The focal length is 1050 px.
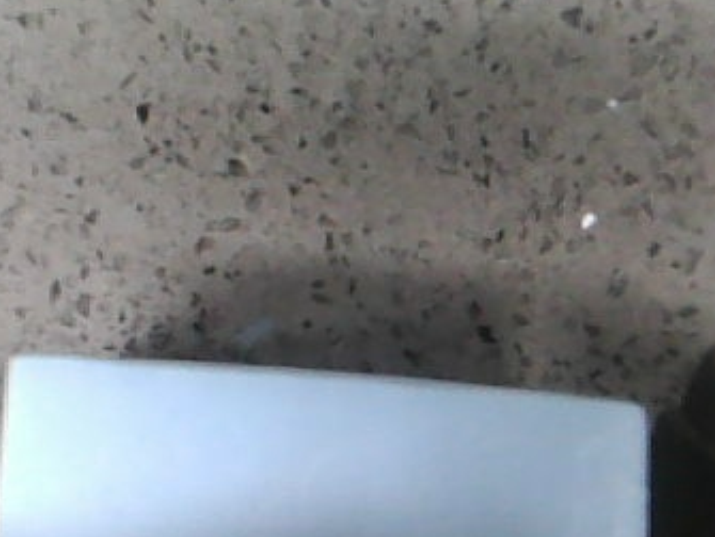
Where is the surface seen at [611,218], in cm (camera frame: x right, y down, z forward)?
(3.8, -0.8, 16.2)

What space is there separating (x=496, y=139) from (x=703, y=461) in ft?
0.23

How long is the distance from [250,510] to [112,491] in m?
0.01

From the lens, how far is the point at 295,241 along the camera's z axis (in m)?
0.16

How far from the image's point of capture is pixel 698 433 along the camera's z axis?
111 mm

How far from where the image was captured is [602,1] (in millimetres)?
165

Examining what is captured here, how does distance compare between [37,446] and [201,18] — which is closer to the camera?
[37,446]

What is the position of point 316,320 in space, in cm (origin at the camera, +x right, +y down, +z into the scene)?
(-0.6, 0.8, 15.6)

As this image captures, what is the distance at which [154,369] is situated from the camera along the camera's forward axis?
0.10m

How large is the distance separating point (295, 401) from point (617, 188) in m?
0.08

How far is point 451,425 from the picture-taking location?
98 mm

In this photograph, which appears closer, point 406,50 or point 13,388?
point 13,388

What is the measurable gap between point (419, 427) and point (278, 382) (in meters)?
0.01

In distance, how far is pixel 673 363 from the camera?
161mm

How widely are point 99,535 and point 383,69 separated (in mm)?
90

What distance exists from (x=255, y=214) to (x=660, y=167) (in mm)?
62

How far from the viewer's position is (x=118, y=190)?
0.16 m

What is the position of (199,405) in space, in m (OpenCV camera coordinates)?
(-0.015, 0.013, 0.096)

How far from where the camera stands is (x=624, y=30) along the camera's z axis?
0.17 metres

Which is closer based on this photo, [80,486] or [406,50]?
[80,486]

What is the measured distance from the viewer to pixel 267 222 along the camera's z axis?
0.516 ft
